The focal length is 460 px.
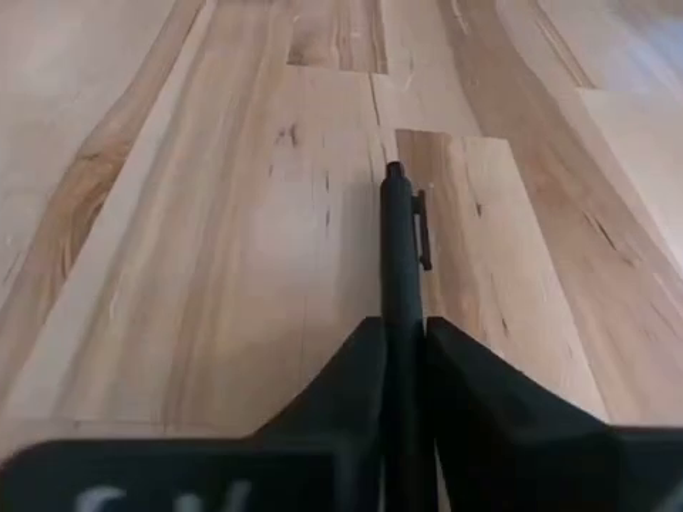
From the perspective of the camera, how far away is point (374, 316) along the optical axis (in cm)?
9.0

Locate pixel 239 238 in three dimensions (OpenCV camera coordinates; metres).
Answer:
(-0.021, -0.004, 0.097)

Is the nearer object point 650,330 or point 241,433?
point 241,433

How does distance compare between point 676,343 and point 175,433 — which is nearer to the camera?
point 175,433

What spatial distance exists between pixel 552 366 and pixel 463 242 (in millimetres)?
33

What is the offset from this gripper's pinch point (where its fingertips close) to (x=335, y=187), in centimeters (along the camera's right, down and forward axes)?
(-1.7, -3.5, 0.1)

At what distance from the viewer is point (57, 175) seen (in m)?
0.100

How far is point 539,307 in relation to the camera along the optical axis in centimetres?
9.7

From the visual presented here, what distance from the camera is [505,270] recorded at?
101 mm

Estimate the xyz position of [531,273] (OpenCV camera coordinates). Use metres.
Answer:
(0.043, 0.004, 0.102)

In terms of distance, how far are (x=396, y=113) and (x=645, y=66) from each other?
112 millimetres

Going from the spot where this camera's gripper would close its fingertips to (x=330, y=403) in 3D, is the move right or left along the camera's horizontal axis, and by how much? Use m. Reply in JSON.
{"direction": "left", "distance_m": 0.017}

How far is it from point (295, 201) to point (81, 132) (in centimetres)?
5.2

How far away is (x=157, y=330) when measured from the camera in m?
0.083

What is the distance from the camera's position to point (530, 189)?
0.389 feet

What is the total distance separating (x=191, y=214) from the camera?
99 mm

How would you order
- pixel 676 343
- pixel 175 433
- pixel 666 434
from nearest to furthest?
pixel 666 434 < pixel 175 433 < pixel 676 343

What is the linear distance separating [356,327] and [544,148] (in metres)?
0.082

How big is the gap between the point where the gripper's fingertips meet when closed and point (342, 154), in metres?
0.047

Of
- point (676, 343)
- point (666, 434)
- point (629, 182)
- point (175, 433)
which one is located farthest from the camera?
point (629, 182)

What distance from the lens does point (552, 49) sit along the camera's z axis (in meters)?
0.165

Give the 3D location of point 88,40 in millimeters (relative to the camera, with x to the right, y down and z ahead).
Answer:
(-69, -59, 129)

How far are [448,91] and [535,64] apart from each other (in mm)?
42

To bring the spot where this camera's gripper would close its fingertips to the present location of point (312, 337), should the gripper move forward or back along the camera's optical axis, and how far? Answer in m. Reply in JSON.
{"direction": "back", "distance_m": 0.022}

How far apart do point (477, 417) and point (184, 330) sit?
5.2cm

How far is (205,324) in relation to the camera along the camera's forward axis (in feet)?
0.278
